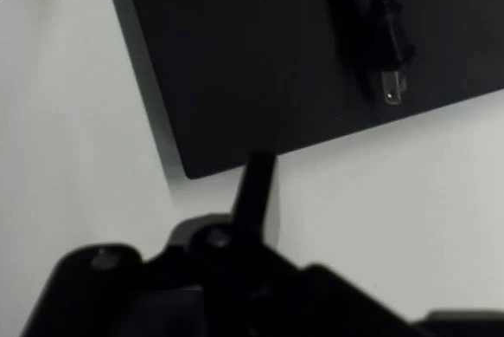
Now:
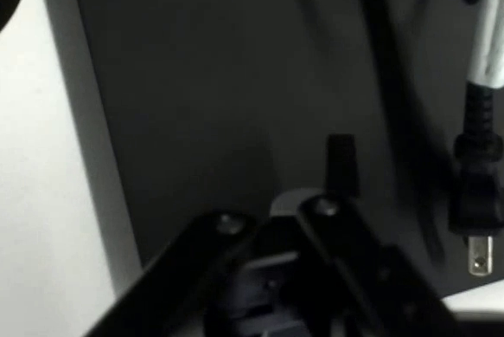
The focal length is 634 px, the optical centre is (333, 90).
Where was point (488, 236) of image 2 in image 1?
[394, 71]
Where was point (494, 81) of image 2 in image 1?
out of view
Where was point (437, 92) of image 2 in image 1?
out of view
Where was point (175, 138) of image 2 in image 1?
[181, 19]
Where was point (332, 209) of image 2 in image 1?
on the gripper
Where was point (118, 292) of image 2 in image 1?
[151, 129]
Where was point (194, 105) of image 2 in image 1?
out of view
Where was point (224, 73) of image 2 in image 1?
out of view
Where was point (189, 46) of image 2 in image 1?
out of view
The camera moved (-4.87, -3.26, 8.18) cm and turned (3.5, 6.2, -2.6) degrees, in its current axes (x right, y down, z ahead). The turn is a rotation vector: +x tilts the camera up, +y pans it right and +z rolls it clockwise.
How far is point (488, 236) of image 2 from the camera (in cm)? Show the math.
Match in image 1: (394, 71)
Lens distortion: small
With the camera's turn undone = (394, 71) rotated by (-3.5, -6.2, 2.6) degrees = (325, 111)
Disparity in x = 325 - 488 = -163 px
Pixels from centre = 325 - 333 = -8 px
Depth = (focal length * move right - pixels from centre * move ahead) / disparity = (634 * (-4.87) - (-8) * 8.18) / (-163) = (-3087.58 - (-65.44)) / (-163) = -3022.14 / (-163) = 18.5 cm
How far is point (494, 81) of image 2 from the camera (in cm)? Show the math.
Match in image 1: out of view, so can't triangulate
Depth by eye ≈ 17.1 cm
